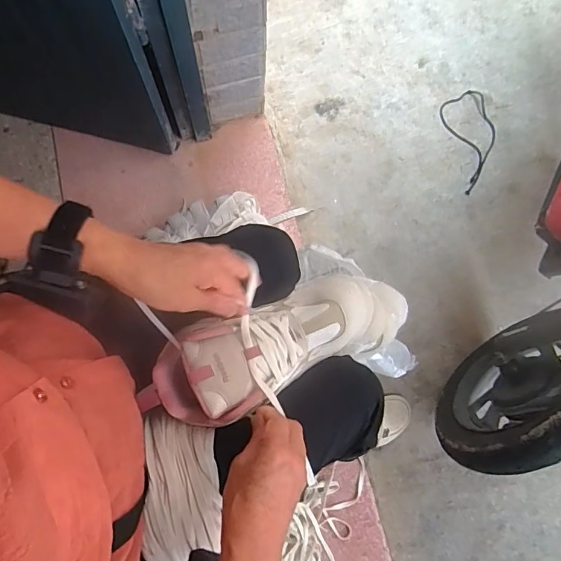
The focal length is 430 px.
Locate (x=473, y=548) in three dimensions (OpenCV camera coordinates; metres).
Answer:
(0.397, 0.549, 0.891)

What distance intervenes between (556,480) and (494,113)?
957mm

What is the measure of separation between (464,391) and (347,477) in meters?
0.297

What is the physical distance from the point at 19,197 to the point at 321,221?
74.8cm

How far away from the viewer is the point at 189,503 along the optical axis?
0.395 m

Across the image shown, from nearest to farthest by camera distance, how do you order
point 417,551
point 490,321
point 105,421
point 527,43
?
point 105,421
point 417,551
point 490,321
point 527,43

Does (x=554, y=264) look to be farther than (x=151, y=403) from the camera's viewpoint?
Yes

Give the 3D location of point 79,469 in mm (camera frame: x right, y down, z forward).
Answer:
(-142, 133, 306)

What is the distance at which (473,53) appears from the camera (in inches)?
49.93

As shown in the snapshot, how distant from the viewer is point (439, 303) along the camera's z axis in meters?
1.004

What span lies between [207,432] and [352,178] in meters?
0.777

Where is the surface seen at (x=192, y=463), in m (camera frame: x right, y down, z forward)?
(-0.083, 0.174, 0.413)

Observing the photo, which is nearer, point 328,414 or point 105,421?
point 105,421

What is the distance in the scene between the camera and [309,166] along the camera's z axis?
3.424 feet

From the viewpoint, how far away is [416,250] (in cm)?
102.9

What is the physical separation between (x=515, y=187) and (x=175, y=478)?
3.727 ft

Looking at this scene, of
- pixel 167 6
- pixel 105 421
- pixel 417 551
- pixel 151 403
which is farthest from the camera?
pixel 417 551

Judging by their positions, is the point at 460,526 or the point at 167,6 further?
the point at 460,526

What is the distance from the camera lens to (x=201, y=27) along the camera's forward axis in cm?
73.8

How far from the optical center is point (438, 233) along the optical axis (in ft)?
3.488

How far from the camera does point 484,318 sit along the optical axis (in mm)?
1022

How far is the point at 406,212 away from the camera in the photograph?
105.5cm

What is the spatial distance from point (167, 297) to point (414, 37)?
1.223m
